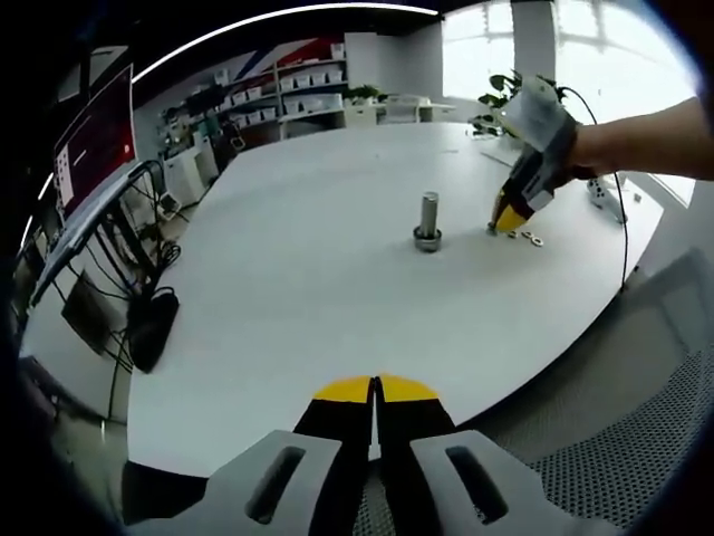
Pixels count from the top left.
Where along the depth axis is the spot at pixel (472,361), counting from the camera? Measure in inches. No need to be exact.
approx. 7 in
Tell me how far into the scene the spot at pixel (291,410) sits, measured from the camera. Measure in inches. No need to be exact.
approx. 6 in
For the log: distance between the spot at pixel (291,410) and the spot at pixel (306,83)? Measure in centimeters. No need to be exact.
approx. 531 cm
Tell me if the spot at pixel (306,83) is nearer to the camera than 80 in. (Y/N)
N
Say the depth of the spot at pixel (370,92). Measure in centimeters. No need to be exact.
approx. 256 cm
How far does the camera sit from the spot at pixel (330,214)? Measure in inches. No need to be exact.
approx. 14 in
